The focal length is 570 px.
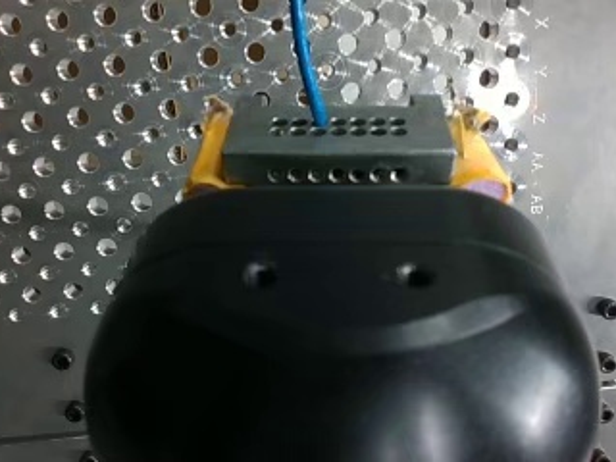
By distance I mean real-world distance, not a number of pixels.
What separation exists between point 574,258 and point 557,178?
0.138 feet

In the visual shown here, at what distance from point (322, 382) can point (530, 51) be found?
23.3cm

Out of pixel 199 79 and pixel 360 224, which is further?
pixel 199 79

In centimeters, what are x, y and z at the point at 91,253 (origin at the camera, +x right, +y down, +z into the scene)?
(-10.4, 1.1, 27.9)

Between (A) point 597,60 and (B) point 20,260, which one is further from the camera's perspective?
(B) point 20,260

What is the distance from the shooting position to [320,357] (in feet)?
0.221

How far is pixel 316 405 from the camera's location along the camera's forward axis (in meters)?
0.065

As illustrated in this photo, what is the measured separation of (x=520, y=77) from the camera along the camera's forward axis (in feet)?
0.845

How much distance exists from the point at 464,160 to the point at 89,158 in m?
0.196

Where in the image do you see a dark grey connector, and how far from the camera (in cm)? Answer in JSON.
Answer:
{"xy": [333, 143], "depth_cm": 12.1}

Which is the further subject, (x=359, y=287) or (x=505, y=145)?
(x=505, y=145)

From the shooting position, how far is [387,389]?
66 mm

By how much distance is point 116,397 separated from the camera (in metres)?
0.077

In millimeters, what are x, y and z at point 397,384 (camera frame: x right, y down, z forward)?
(10, 18, 66)

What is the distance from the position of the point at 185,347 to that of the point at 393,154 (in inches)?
2.53

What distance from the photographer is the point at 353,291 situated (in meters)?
0.075

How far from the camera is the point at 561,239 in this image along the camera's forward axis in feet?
0.913

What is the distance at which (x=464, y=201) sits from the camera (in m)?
0.092

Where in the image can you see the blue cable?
(305, 49)
